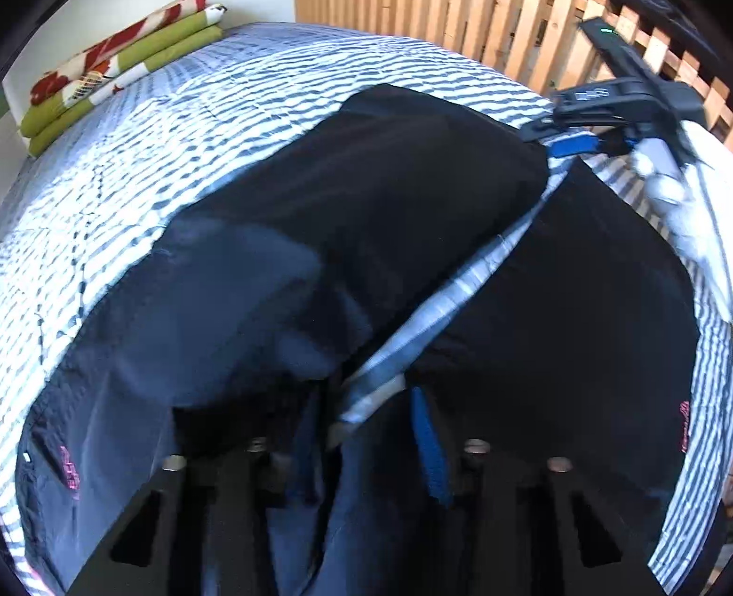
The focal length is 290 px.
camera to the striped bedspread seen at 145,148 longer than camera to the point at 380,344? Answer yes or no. Yes.
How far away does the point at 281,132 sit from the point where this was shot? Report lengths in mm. Approximately 246 mm.
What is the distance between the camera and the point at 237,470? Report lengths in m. Approximately 0.058 m.
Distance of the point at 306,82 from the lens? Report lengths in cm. Approximately 31.6 cm.
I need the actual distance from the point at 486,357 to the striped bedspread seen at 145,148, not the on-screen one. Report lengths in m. Approximately 0.428 m.
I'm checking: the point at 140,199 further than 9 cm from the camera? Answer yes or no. Yes.
